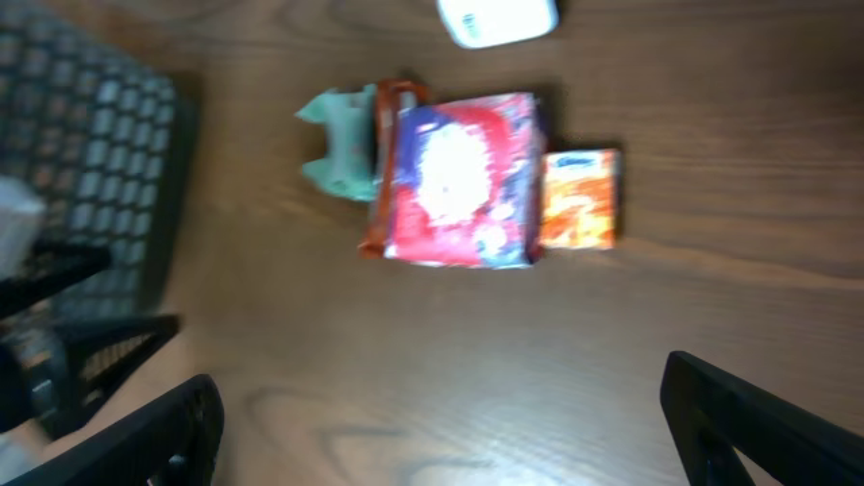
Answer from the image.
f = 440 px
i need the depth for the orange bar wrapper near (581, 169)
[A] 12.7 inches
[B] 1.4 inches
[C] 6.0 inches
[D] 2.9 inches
A
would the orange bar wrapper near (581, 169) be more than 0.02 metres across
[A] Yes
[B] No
A
